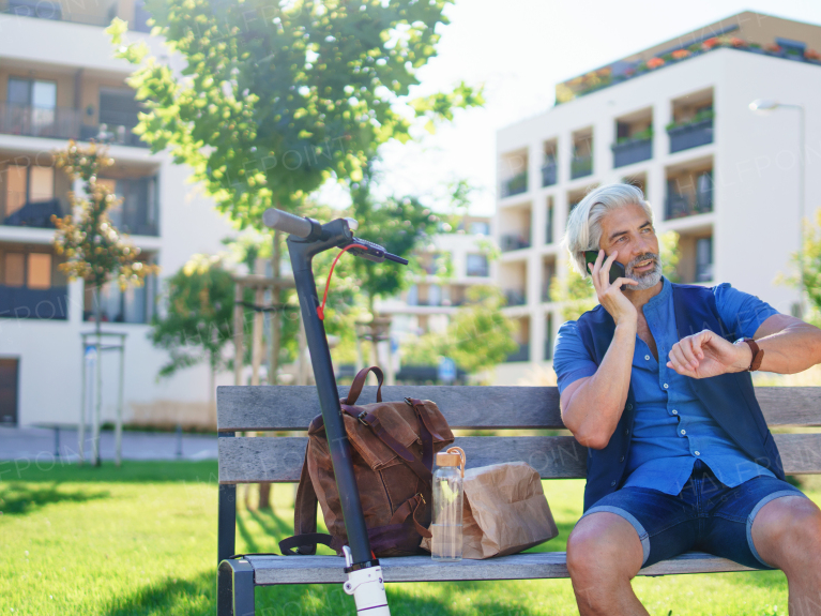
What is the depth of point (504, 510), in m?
2.814
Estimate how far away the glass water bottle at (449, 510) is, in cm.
272.7
